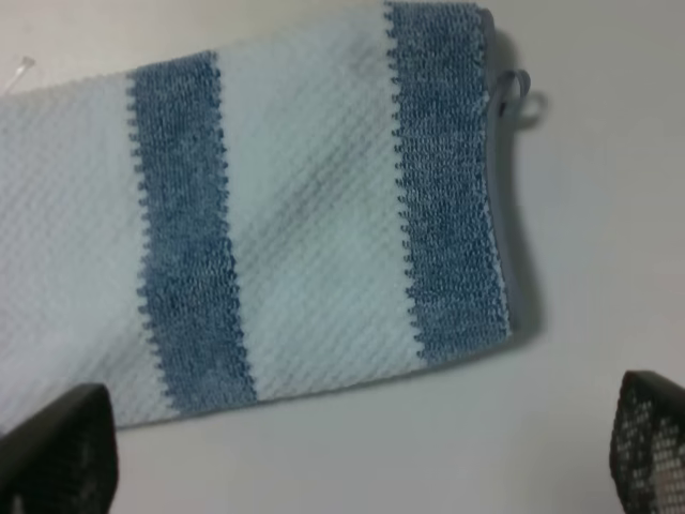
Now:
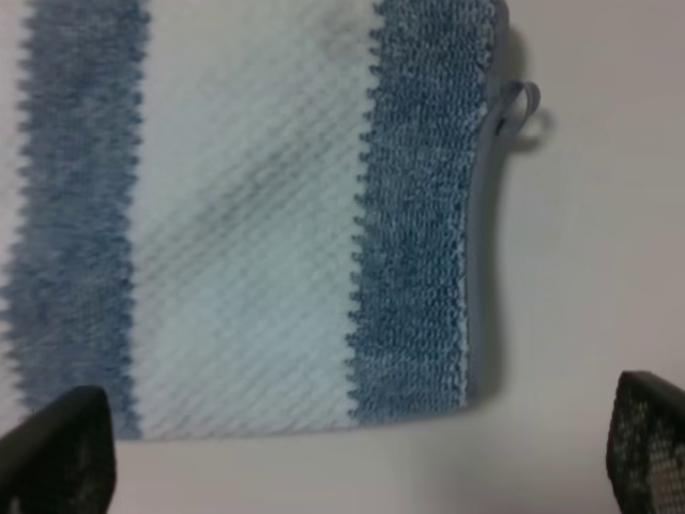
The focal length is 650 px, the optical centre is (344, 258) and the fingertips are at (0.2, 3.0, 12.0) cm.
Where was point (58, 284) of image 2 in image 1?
[182, 279]
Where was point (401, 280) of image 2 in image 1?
[443, 240]
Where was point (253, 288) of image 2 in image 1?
[327, 264]
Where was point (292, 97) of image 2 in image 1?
[335, 111]
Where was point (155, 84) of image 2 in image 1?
[231, 120]
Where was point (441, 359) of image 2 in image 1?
[484, 295]
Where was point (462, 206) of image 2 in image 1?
[482, 175]
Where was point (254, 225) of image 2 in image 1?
[321, 214]
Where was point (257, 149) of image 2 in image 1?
[315, 154]
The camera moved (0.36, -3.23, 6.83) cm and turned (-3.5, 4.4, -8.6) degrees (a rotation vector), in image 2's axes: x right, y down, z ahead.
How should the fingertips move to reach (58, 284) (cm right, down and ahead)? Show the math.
Match in image 1: (182, 279)
Lens distortion: small
Without the rotation = (182, 279) rotated by (3.5, -4.4, 8.6) degrees = (129, 211)
Shift in y = 211 - 284 = -73 px
Pixels from centre = 211 - 258 = -47 px
Depth = (focal length * move down - pixels from centre * move ahead) / shift = (650 * (-3.23) - (-47) * 6.83) / (-73) = (-2099.5 - (-321.01)) / (-73) = -1778.49 / (-73) = 24.4 cm
Right of the camera = (x - centre x) * depth / focal length = (58 - 344) * 24.4 / 650 = -10.7 cm
Down from the camera = (y - centre y) * depth / focal length = (284 - 258) * 24.4 / 650 = 1.0 cm
Offset = (right, down, depth) - fingertips = (-10.7, 1.0, 24.4) - (0.2, 3.0, 12.0) = (-10.9, -2.0, 12.4) cm
Would the fingertips close on that exact spot? no
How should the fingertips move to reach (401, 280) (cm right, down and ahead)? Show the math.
Match in image 1: (443, 240)
Lens distortion: small
Without the rotation = (443, 240) rotated by (3.5, -4.4, 8.6) degrees = (397, 212)
Shift in y = 212 - 280 = -68 px
Pixels from centre = 212 - 258 = -46 px
Depth = (focal length * move down - pixels from centre * move ahead) / shift = (650 * (-3.23) - (-46) * 6.83) / (-68) = (-2099.5 - (-314.18)) / (-68) = -1785.32 / (-68) = 26.3 cm
Right of the camera = (x - centre x) * depth / focal length = (401 - 344) * 26.3 / 650 = 2.3 cm
Down from the camera = (y - centre y) * depth / focal length = (280 - 258) * 26.3 / 650 = 0.9 cm
Offset = (right, down, depth) - fingertips = (2.3, 0.9, 26.3) - (0.2, 3.0, 12.0) = (2.1, -2.1, 14.3) cm
Would the fingertips close on that exact spot? no
